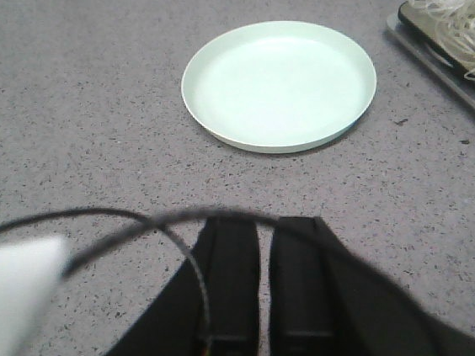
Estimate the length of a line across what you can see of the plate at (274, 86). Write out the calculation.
True size ≈ 18.1 cm
Opposite edges: (181, 87), (375, 87)
Apparent size = 375 - 181 = 194 px
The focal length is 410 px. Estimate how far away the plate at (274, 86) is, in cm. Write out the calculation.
Depth = focal length · true size / apparent size = 410 · 18.1 / 194 = 38.3 cm
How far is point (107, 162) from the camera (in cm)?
36.2
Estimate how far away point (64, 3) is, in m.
0.559
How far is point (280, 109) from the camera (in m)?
0.388
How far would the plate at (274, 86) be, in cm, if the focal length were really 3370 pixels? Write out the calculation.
Depth = focal length · true size / apparent size = 3370 · 18.1 / 194 = 314.4 cm
